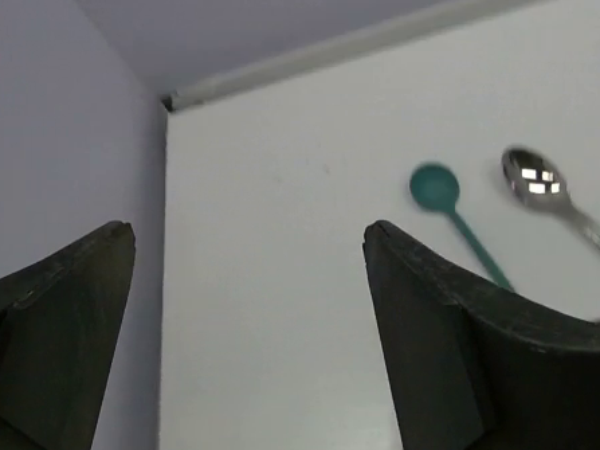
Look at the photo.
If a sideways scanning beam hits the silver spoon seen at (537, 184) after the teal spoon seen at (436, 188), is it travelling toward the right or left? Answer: Right
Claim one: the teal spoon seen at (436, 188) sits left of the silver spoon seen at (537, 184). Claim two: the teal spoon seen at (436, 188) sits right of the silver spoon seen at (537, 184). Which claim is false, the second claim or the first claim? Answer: The second claim
